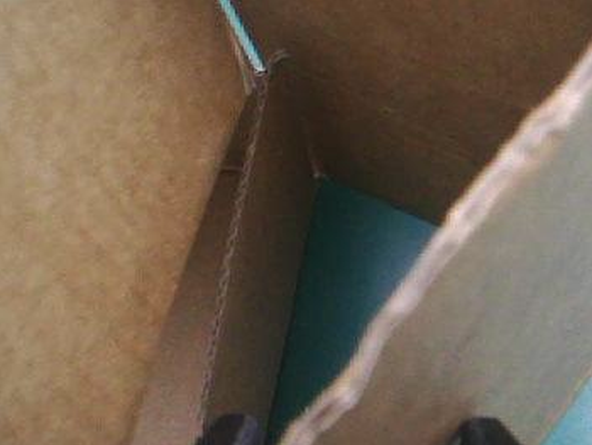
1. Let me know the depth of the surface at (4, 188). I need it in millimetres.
109 mm
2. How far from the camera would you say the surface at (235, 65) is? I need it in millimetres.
171 mm
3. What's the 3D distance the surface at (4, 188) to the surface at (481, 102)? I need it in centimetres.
10.2 cm
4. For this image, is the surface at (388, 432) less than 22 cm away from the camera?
Yes
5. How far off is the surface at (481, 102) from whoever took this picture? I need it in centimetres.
17.5 cm
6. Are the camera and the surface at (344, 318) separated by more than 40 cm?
No
